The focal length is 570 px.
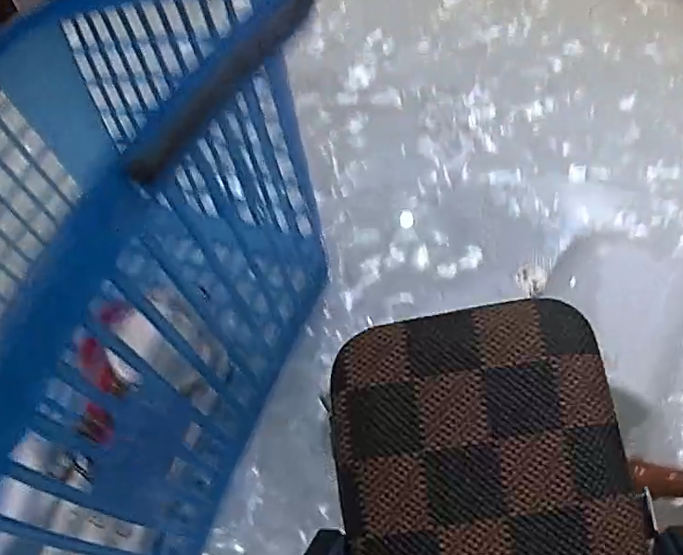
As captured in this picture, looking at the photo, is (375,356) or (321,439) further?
(321,439)

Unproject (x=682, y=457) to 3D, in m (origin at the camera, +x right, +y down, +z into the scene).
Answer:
(0.125, 0.065, 0.175)

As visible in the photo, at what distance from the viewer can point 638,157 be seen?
259 millimetres

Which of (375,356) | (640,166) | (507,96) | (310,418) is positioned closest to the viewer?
(375,356)

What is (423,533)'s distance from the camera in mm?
103

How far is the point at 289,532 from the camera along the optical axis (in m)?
0.201

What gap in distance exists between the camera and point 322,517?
0.200 m

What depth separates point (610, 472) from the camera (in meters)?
0.099

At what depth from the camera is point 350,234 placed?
272 mm

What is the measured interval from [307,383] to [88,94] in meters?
0.170

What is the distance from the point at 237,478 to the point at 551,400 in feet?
0.494

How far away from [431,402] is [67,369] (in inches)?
3.06

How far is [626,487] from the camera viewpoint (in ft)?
0.316

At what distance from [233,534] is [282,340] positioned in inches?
3.12

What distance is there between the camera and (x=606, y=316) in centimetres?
18.5

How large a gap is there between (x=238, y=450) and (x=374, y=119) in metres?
0.194

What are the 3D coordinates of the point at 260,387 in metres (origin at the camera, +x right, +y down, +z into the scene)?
(-0.033, 0.042, 0.222)

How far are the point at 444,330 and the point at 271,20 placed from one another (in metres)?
0.082

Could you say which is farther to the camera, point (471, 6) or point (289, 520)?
point (471, 6)

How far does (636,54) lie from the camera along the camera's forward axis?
0.308 metres

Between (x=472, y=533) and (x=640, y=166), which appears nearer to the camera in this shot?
(x=472, y=533)

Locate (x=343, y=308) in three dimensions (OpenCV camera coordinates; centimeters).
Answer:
(0.1, 1.3, 25.0)

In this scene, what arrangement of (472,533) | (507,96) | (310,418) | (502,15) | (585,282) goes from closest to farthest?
(472,533), (585,282), (310,418), (507,96), (502,15)
